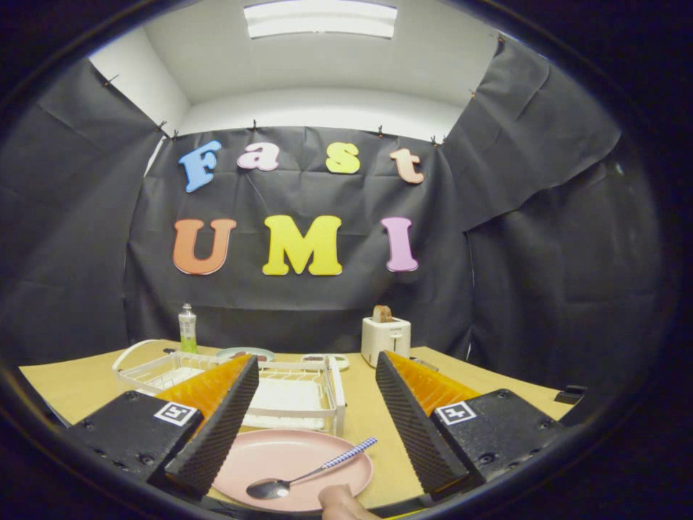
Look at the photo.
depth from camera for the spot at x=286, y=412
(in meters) Roughly 0.234 m.
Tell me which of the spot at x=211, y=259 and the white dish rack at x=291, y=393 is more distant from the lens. Probably the spot at x=211, y=259.
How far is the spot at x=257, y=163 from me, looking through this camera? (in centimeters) The camera is 104.0 cm from the spot at x=257, y=163.
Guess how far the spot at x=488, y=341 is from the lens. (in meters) I'd estimate 0.865 m.
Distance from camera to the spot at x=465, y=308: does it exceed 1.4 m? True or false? False.
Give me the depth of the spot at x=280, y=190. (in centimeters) Somewhere near 103.2 cm.
